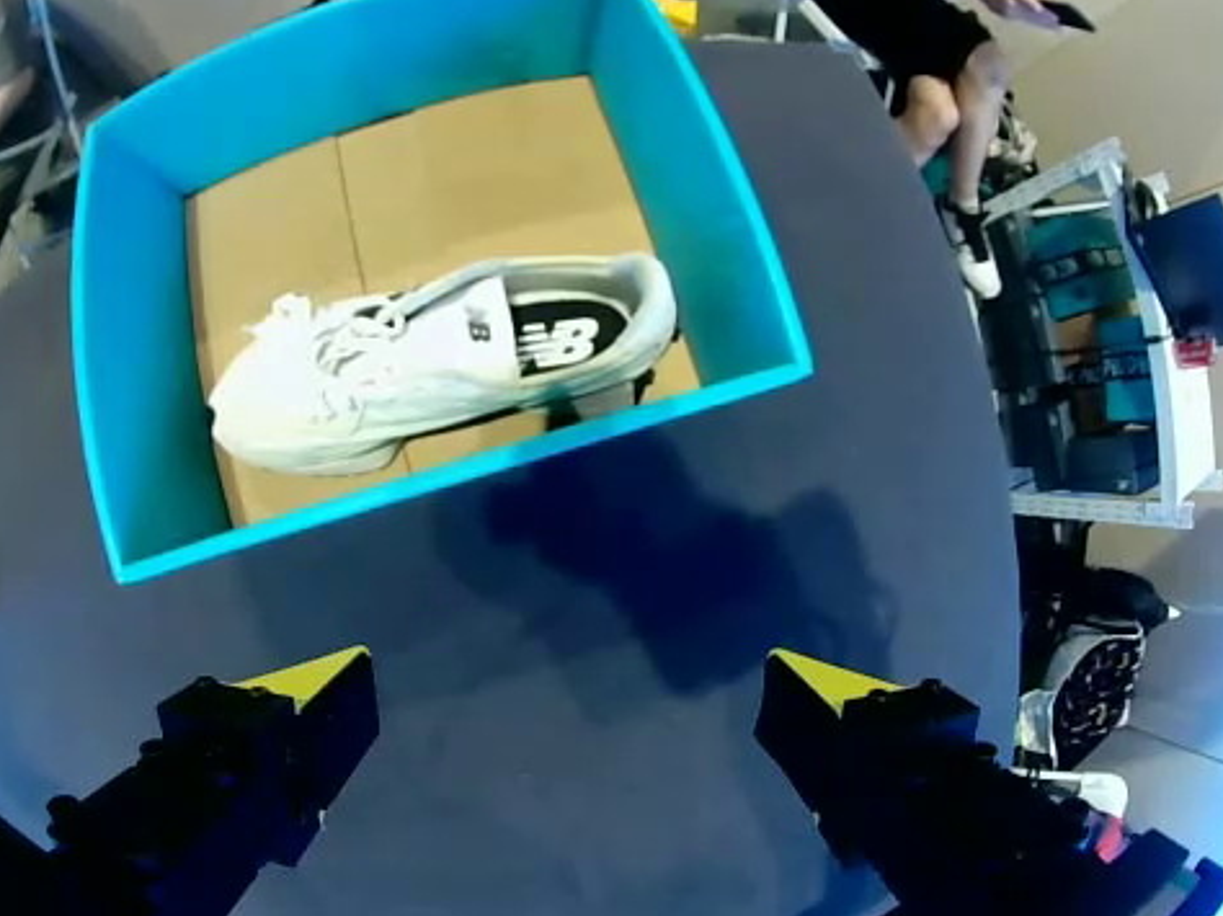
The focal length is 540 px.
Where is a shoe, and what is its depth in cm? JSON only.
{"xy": [447, 359], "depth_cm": 26.1}
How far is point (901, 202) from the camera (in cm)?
40.9
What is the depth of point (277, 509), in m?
0.343
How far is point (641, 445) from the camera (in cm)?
37.6
